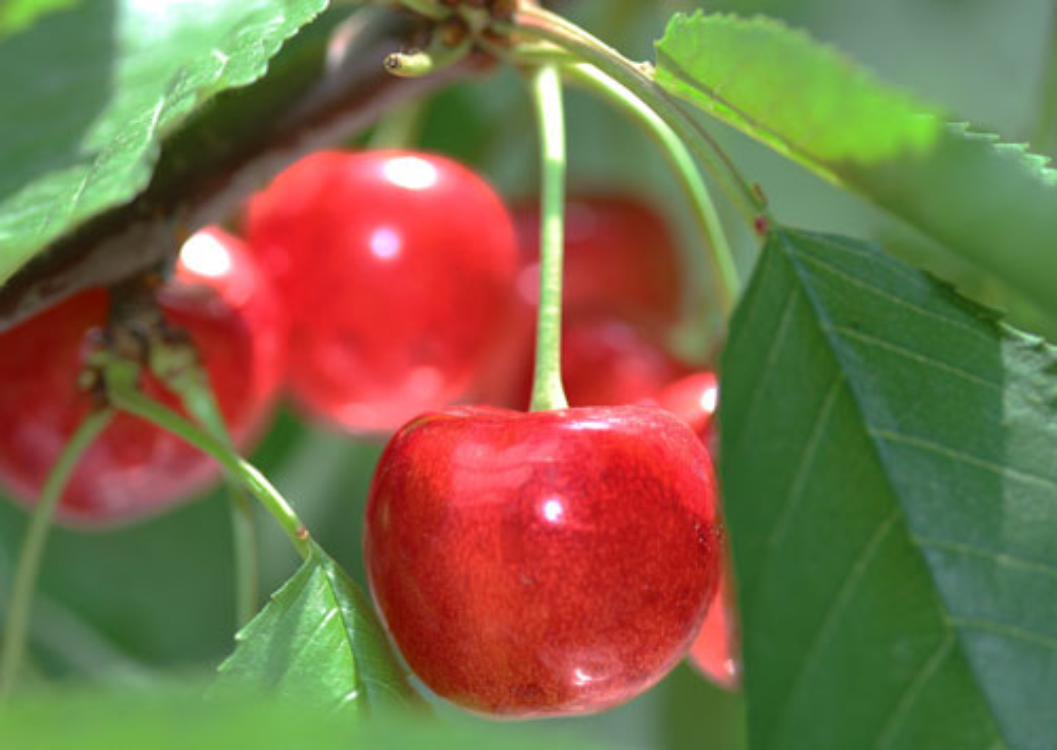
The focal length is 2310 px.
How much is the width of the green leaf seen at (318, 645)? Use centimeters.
1.1 centimetres
